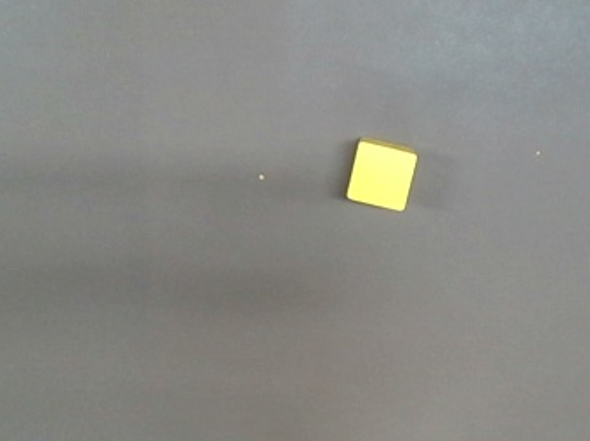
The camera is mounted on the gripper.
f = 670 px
Quick one: depth of the surface at column 85, row 18?
(A) 43.5 inches
(B) 12.9 inches
(C) 23.7 inches
C
Estimate depth: the surface at column 225, row 191.
(A) 16.0 inches
(B) 24.4 inches
B
Checking: how far is the surface at column 113, row 325 from my camera right now?
(A) 57.2 inches
(B) 26.1 inches
B
Could you work out the distance between the surface at column 85, row 18 and the surface at column 163, row 317?
(A) 11.1 inches
(B) 5.2 inches
(C) 23.4 inches
(D) 2.5 inches
A
How far do you reckon the surface at column 383, row 78 is from the surface at column 260, row 412?
(A) 6.4 inches
(B) 13.5 inches
B
Taking 10 inches as the threshold, is the surface at column 383, row 78 beyond it from the camera?
(A) No
(B) Yes
B
